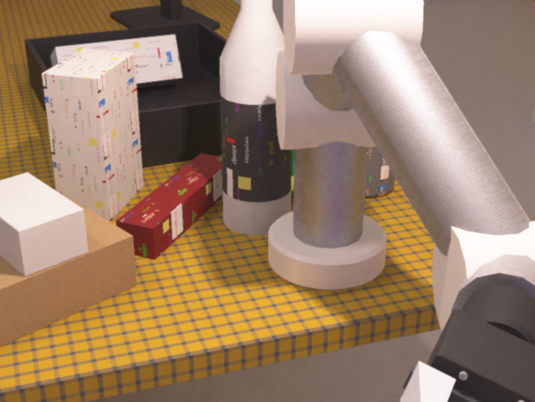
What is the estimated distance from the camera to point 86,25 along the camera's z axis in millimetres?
1697

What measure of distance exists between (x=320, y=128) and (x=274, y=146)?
12.7cm

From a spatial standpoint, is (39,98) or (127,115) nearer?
(127,115)

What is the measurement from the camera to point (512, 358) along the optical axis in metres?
0.482

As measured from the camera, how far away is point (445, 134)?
61.8 centimetres

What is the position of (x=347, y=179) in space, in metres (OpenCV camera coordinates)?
(0.075, -0.020, 0.773)

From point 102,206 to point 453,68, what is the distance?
2992 mm

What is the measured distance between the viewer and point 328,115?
729 millimetres

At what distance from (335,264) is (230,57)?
0.232 meters

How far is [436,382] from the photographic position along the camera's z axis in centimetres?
45.1

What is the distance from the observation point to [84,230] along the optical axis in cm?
73.9

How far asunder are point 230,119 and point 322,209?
145mm

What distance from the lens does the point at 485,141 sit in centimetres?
289.9

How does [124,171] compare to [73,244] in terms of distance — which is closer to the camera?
[73,244]

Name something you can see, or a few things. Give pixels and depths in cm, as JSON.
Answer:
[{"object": "monitor", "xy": [161, 16], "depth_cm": 172.7}]

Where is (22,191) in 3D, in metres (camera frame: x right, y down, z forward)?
(-0.227, -0.009, 0.761)

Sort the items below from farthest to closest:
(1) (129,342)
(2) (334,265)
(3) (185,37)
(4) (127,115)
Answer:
(3) (185,37)
(4) (127,115)
(2) (334,265)
(1) (129,342)

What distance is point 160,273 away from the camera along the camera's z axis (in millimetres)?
827
